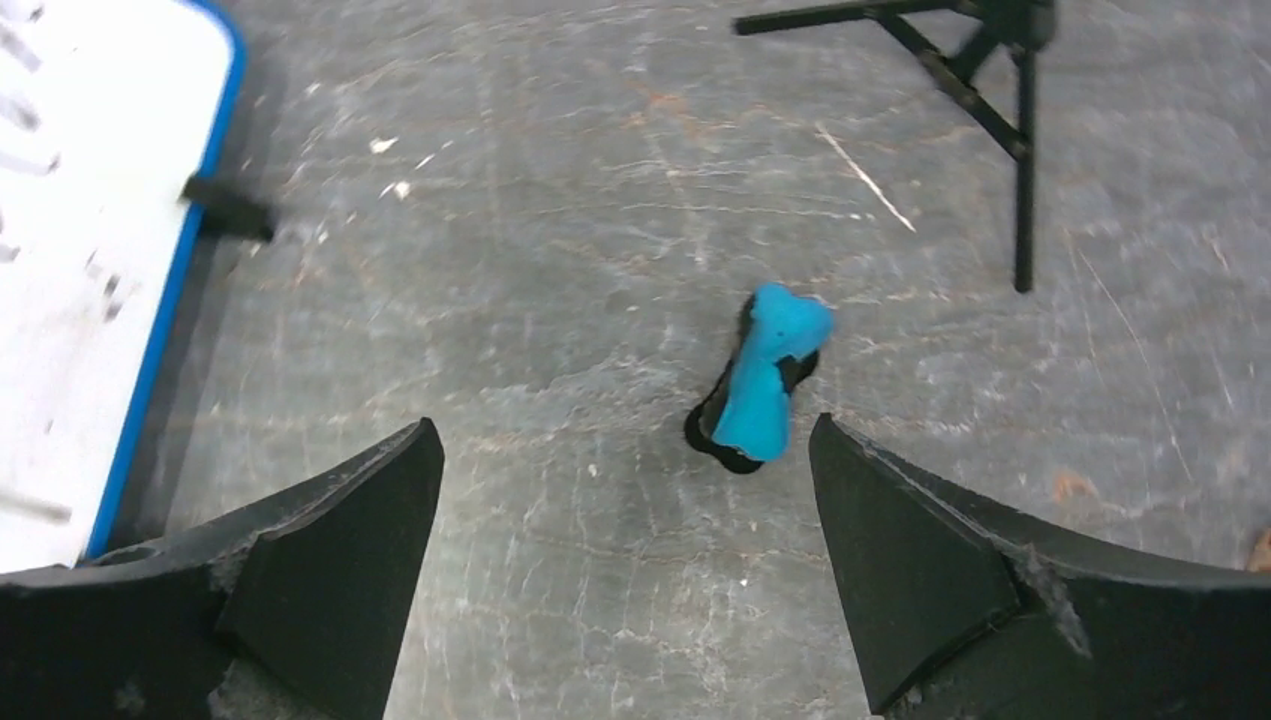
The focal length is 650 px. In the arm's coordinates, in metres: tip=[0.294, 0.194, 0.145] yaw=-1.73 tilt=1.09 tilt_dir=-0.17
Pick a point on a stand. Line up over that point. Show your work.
Stand: pixel (1025, 38)
Where the gripper would land: (624, 465)
Offset right in the picture ≈ 0.159 m
Offset up in the picture ≈ 0.163 m
Picture right, in the arm's axes = (cos(yaw), sin(yaw)) = (cos(-1.73), sin(-1.73)) = (-0.159, -0.987)
Picture up, in the arm's axes = (-sin(yaw), cos(yaw)) = (0.987, -0.159)
Move = offset right × picture right + offset up × picture up = 0.159 × (-0.159, -0.987) + 0.163 × (0.987, -0.159) = (0.136, -0.183) m
Target = tip + move = (0.294, 0.194) + (0.136, -0.183) = (0.430, 0.011) m
Distance to move = √(0.136² + (-0.183)²) = 0.228 m
Lined up to begin with (within 0.02 m)? 0.228 ≥ 0.02, so no
